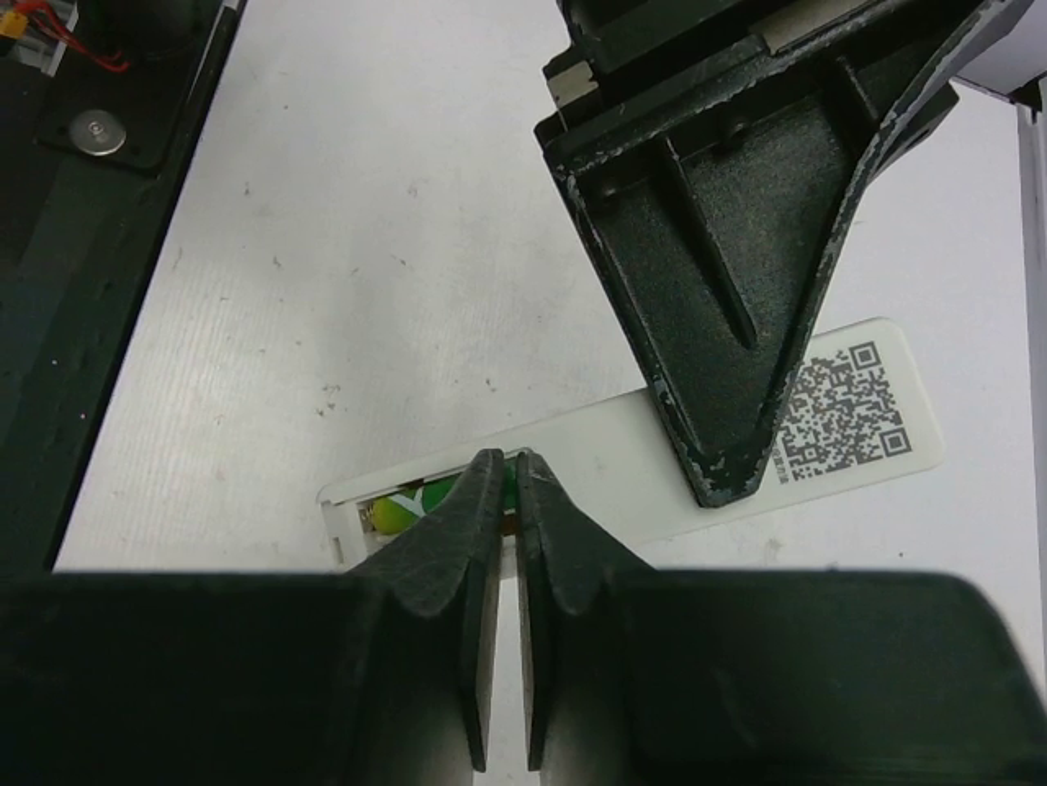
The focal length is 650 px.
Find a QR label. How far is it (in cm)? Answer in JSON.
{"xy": [841, 424], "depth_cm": 14.0}
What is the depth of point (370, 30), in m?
0.463
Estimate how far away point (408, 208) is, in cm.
44.1
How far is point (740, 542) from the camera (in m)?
0.455
